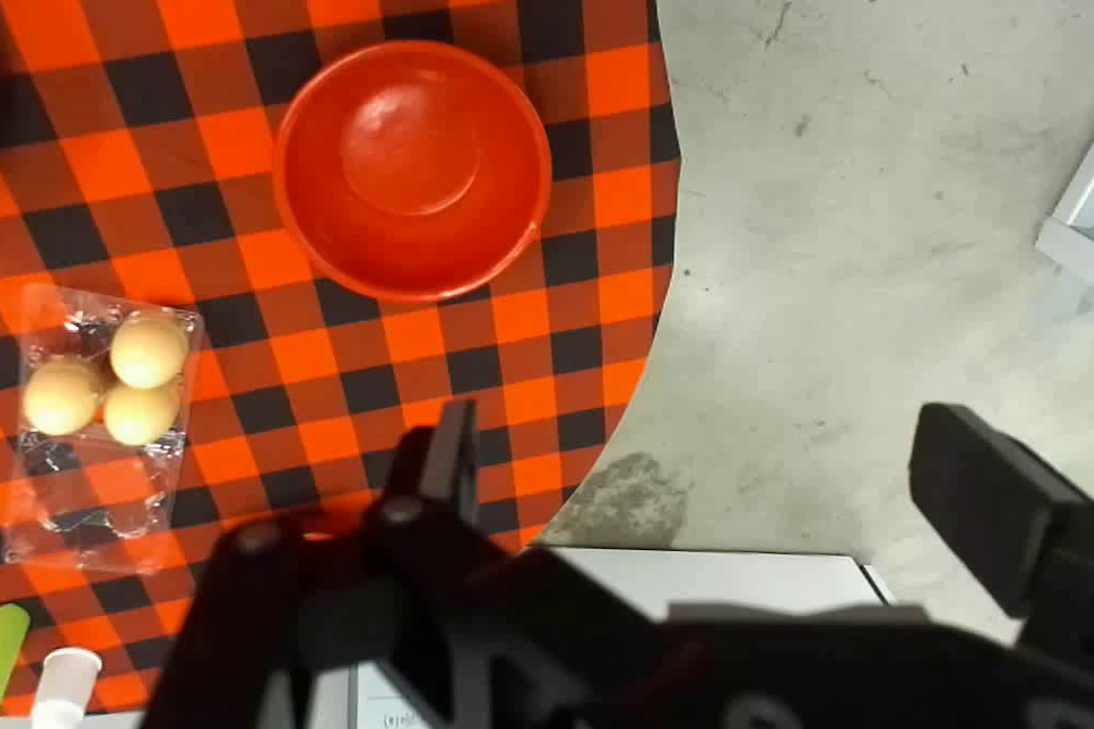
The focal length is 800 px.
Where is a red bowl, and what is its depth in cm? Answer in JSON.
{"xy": [413, 152], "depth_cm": 50.8}
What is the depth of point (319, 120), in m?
0.464
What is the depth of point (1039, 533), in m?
0.124
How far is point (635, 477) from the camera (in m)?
1.577
